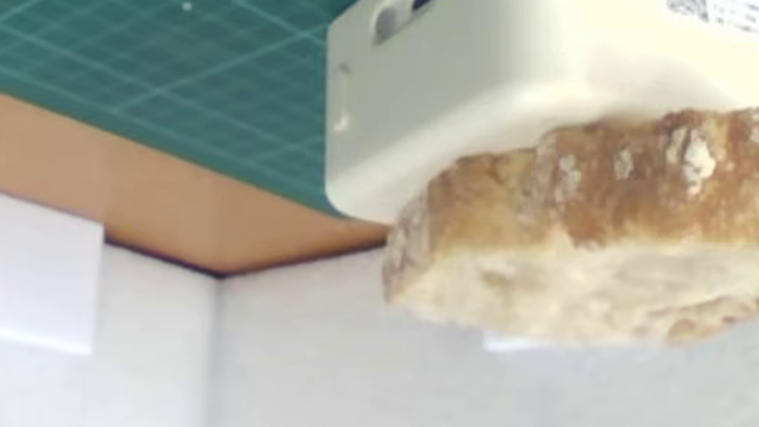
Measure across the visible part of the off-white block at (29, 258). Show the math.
Real size: about 7.1 cm
Edge pixels: (22, 342), (34, 203)
Size in pixels = sqrt((34 - 22)^2 + (342 - 203)^2) = 140 px
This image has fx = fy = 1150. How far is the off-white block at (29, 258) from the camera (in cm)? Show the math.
Depth = focal length * real size / size in pixels = 1150 * 7.1 / 140 = 58.3 cm
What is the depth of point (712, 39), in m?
0.315
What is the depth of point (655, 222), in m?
0.268
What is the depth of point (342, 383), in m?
0.611
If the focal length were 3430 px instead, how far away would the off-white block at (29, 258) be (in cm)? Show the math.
Depth = focal length * real size / size in pixels = 3430 * 7.1 / 140 = 173.9 cm
